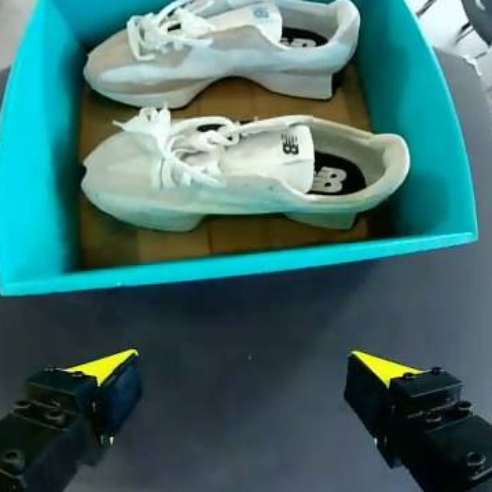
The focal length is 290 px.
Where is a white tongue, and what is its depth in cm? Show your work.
Location: (282, 154)
Edge pixels: (220, 158), (314, 158)
Size in pixels = 314 - 220 = 94 px
Actual size ≈ 6.6 cm
Distance = focal length * actual size / size in pixels = 290 * 6.6 / 94 = 20.4 cm
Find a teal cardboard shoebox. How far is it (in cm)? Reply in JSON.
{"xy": [50, 228], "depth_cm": 22.5}
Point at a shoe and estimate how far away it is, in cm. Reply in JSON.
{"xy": [195, 36], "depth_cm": 19.4}
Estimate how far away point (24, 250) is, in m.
0.18
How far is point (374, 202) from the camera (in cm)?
21.9
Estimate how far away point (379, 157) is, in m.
0.22
